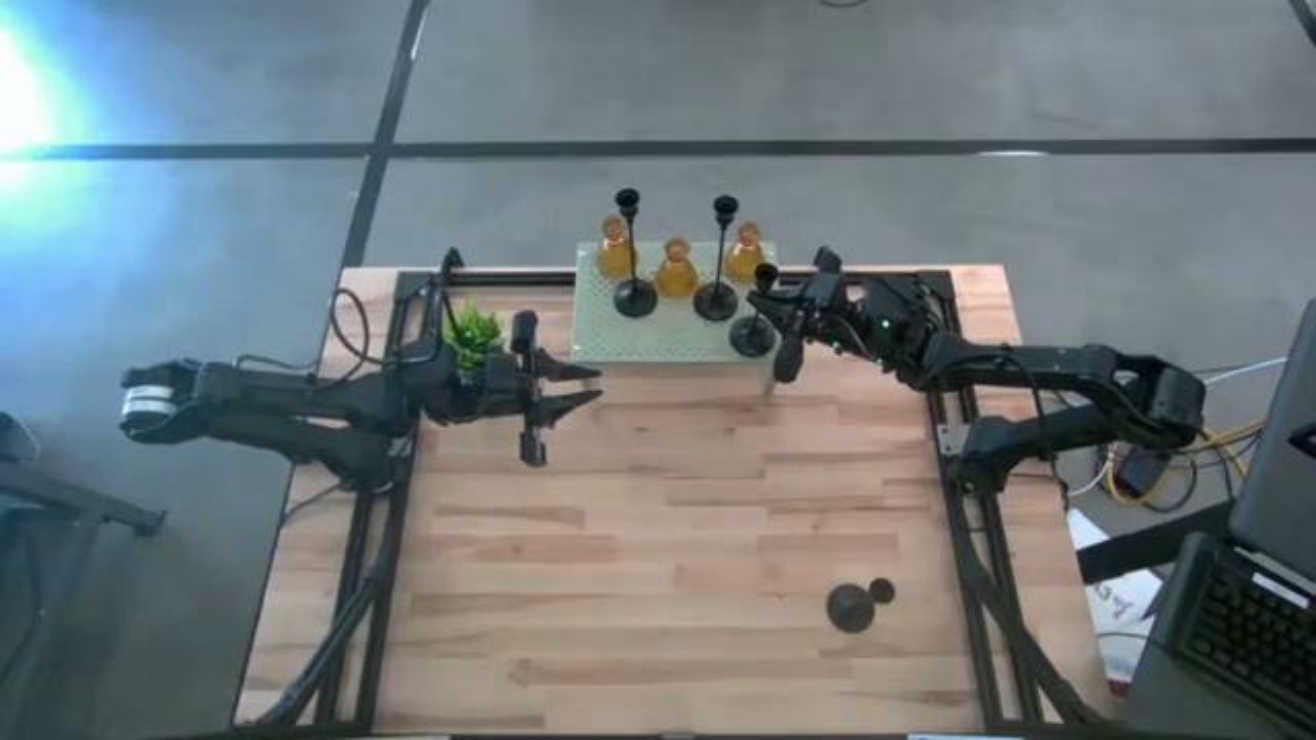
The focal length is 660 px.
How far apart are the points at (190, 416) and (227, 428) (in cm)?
7.1
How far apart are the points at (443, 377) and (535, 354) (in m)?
0.12
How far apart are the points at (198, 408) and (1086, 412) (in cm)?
100.2
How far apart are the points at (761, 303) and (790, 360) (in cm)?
10.6
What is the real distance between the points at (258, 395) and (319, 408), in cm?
6.2
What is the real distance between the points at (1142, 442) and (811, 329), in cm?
38.3
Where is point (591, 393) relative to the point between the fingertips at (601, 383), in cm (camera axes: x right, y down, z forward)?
-1.1, 1.2, -1.1
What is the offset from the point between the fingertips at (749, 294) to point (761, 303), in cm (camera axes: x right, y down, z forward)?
1.4, 1.3, -1.9
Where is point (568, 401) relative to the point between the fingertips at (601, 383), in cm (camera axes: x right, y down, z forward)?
-3.7, 2.2, -1.8
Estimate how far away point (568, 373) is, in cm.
79.1
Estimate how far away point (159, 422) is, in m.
0.70
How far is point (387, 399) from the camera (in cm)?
76.8
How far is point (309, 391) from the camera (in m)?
0.74
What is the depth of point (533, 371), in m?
0.79
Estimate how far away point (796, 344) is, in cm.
83.5
